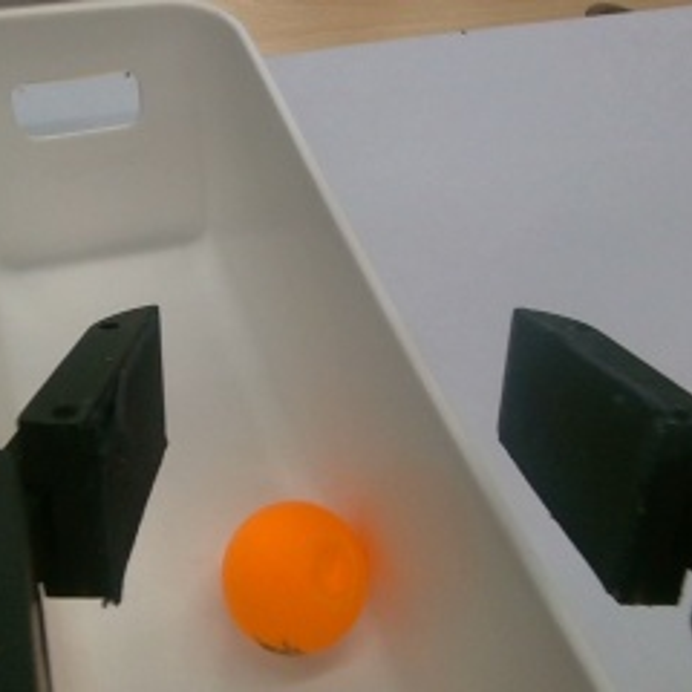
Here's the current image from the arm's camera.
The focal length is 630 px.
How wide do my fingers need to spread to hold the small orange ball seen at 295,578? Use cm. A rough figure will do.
4cm
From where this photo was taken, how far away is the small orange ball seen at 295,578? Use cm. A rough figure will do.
18cm
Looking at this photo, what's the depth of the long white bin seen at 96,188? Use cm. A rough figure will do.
23cm
